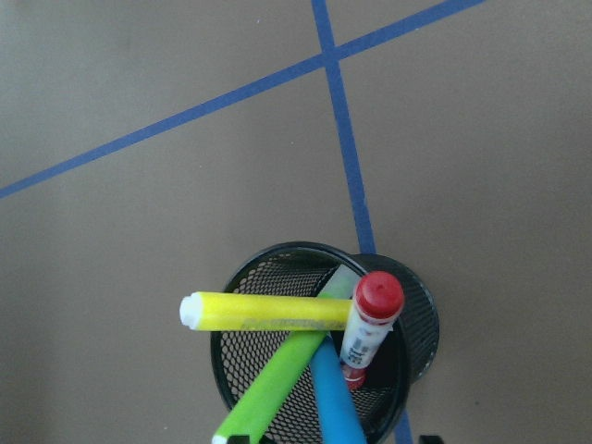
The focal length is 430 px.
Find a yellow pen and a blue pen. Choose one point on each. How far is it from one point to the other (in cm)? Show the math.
Yellow pen: pixel (265, 313), depth ≈ 16.5 cm
Blue pen: pixel (336, 400), depth ≈ 15.3 cm
Offset across the image ≈ 3.9 cm
Depth offset = 16.5 - 15.3 = 1.2 cm
Distance = sqrt(offset across the image^2 + depth offset^2) = sqrt(3.9^2 + 1.2^2) = 4.1 cm
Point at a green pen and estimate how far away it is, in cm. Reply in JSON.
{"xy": [277, 384], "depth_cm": 16.0}
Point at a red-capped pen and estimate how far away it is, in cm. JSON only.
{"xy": [370, 319], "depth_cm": 15.1}
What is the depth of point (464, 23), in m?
0.251
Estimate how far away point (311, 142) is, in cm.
28.9
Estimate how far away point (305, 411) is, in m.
0.217
